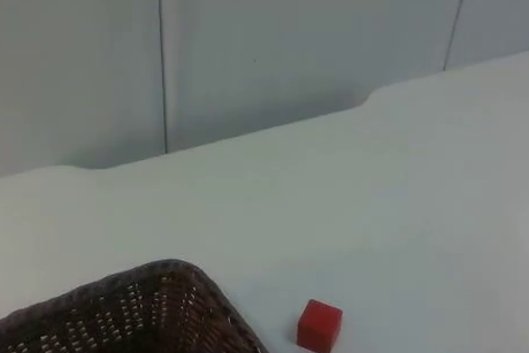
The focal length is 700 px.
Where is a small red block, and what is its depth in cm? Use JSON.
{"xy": [319, 323], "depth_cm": 56.3}
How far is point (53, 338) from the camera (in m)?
0.527
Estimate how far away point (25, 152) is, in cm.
75.4
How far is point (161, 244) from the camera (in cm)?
67.8
